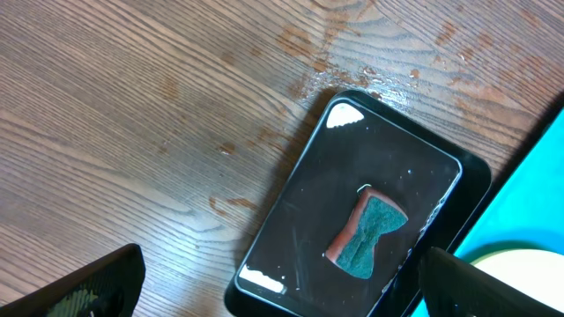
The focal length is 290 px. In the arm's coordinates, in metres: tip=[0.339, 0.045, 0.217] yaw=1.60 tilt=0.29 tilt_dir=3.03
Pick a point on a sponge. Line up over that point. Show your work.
Sponge: at (368, 237)
Where the gripper would land: (274, 154)
Error right in the image ≈ 0.110 m
Error up in the image ≈ -0.096 m
Image right, in the arm's axes = (cos(yaw), sin(yaw)) = (cos(1.60), sin(1.60)) = (-0.029, 1.000)
Image up, in the arm's axes = (-sin(yaw), cos(yaw)) = (-1.000, -0.029)
Move = error right * image right + error up * image up = 0.110 * (-0.029, 1.000) + (-0.096) * (-1.000, -0.029) = (0.093, 0.113) m
Goal = tip + move = (0.339, 0.045) + (0.093, 0.113) = (0.432, 0.158) m
Distance to move = sqrt(0.093^2 + 0.113^2) = 0.146 m
Lined up before moving (within 0.02 m)? 0.146 >= 0.02, so no
